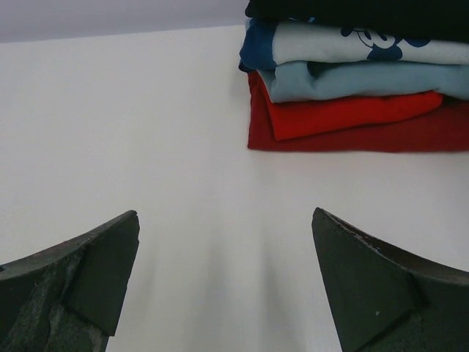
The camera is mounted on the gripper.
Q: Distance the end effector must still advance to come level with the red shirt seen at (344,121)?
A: 0.146 m
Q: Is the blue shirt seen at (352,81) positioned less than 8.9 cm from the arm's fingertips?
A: no
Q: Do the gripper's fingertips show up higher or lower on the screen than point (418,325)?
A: higher
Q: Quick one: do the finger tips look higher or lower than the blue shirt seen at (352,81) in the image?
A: lower
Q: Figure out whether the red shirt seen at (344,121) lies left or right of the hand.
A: right
